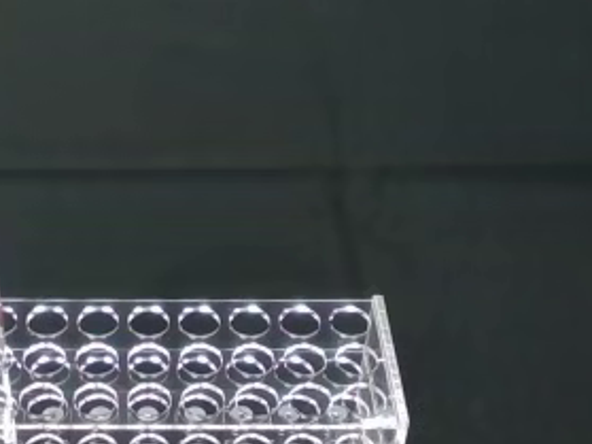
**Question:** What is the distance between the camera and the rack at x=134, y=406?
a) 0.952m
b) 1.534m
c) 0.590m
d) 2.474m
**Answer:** c) 0.590m

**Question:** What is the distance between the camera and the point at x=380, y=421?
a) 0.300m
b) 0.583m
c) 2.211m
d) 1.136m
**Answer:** b) 0.583m

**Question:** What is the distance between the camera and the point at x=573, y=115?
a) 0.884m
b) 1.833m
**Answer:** a) 0.884m

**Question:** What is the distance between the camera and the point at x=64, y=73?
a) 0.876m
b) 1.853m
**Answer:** a) 0.876m

